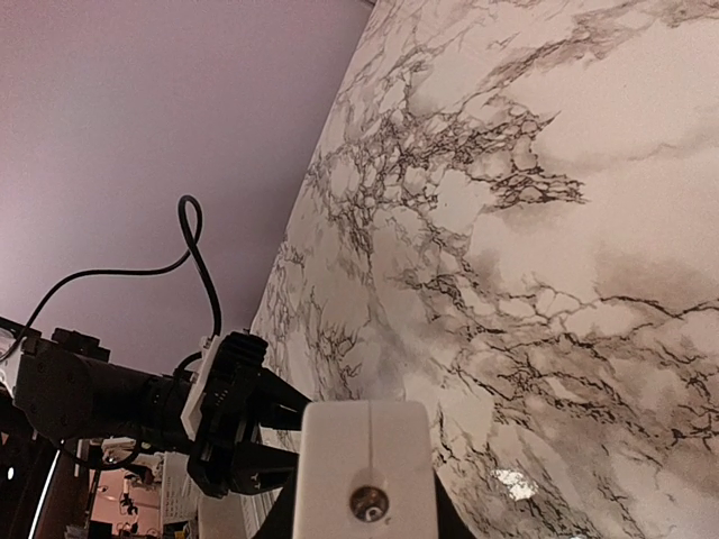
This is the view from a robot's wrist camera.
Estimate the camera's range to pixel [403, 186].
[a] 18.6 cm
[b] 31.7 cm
[b] 31.7 cm
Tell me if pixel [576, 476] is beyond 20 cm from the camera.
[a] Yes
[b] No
[b] No
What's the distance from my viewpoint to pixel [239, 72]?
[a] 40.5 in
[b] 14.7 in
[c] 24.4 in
[c] 24.4 in
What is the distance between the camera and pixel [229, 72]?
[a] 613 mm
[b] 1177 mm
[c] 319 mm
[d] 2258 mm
[a] 613 mm
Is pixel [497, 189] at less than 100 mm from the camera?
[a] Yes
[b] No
[b] No
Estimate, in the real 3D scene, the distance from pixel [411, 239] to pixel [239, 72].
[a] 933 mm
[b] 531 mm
[b] 531 mm
